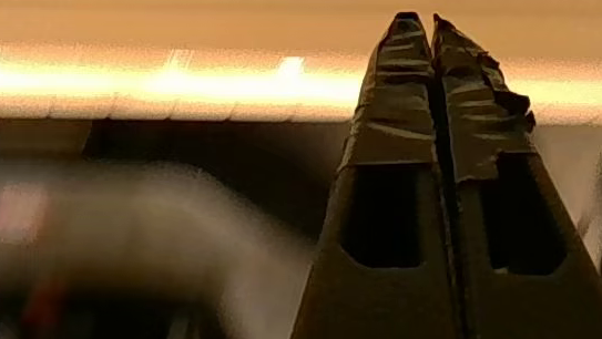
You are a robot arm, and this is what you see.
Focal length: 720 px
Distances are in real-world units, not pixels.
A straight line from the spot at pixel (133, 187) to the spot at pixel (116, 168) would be 0.021 m long.
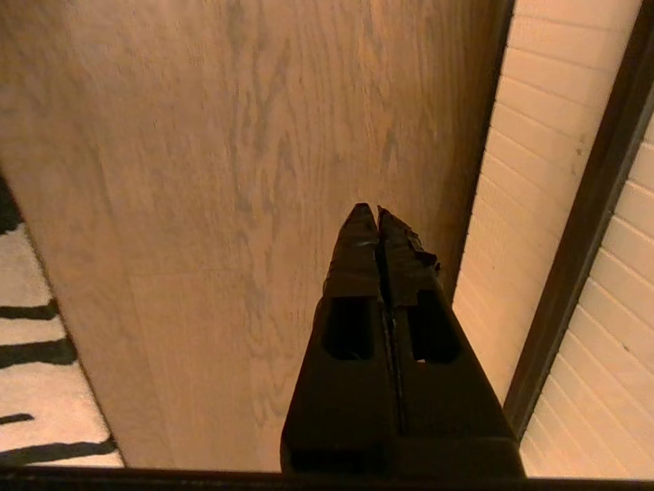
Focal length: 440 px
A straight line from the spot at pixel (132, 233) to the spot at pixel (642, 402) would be 0.473 m long.
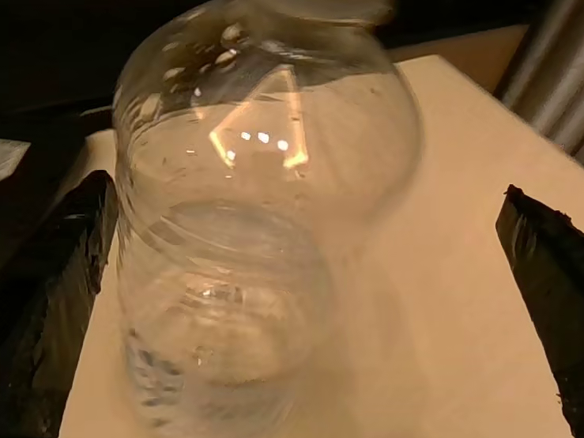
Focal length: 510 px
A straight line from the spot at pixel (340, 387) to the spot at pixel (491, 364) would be 0.072 m long.
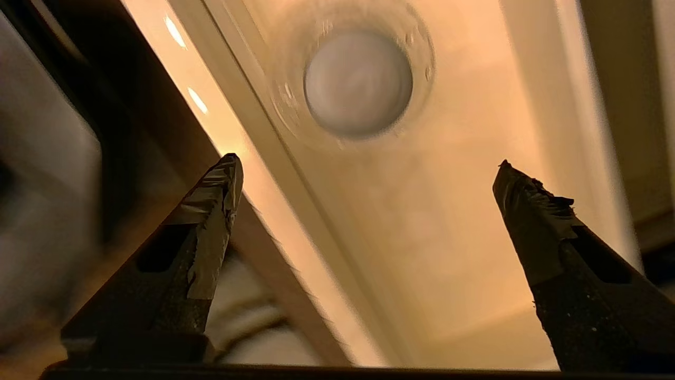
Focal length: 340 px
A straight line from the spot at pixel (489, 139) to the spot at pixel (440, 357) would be 0.229 m long.
